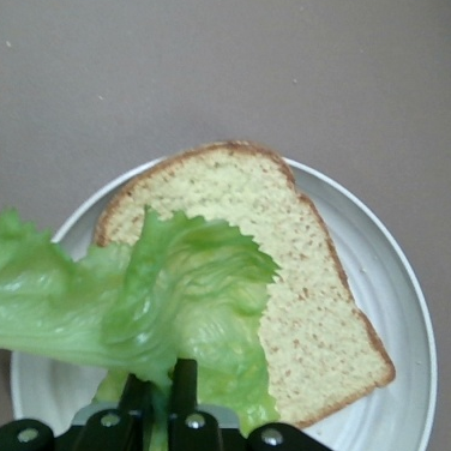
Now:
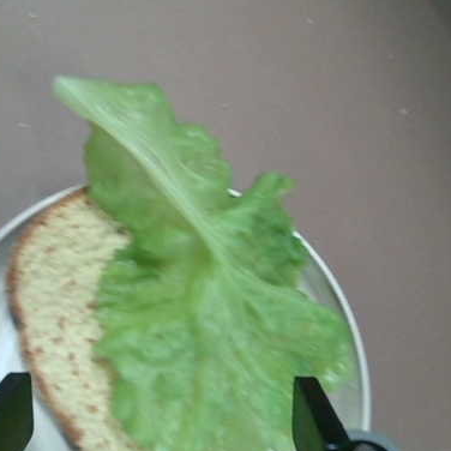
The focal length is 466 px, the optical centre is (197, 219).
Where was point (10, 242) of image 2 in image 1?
[97, 211]
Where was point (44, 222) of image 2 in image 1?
[132, 192]
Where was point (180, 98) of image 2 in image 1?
[252, 72]
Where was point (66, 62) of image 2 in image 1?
[141, 35]
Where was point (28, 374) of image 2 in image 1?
on the gripper
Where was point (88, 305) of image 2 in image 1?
hidden
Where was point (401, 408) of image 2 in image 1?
out of view
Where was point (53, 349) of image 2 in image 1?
hidden
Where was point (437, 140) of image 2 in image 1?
out of view
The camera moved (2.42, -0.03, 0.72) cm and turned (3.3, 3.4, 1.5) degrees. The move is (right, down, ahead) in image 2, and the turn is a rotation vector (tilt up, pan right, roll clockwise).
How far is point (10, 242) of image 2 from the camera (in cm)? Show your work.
Match in image 1: (97, 211)
Lens distortion: small
Corrected for the turn = (97, 211) rotated by (-3.3, -3.4, -1.5) degrees = (68, 241)
Parallax in x = 68 − 10 = 58 px
Pixels from centre = 68 − 197 = -129 px
Depth = (focal length × move right − pixels from centre × move ahead) / parallax = (466 × 2.42 − (-129) × 0.72) / 58 = (1127.72 − (-92.88)) / 58 = 1220.6 / 58 = 21.0 cm
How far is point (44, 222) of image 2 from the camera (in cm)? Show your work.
Match in image 1: (132, 192)
Lens distortion: small
Corrected for the turn = (132, 192) rotated by (-3.3, -3.4, -1.5) degrees = (103, 221)
Parallax in x = 103 − 44 = 59 px
Pixels from centre = 103 − 197 = -94 px
Depth = (focal length × move right − pixels from centre × move ahead) / parallax = (466 × 2.42 − (-94) × 0.72) / 59 = (1127.72 − (-67.68)) / 59 = 1195.4 / 59 = 20.3 cm
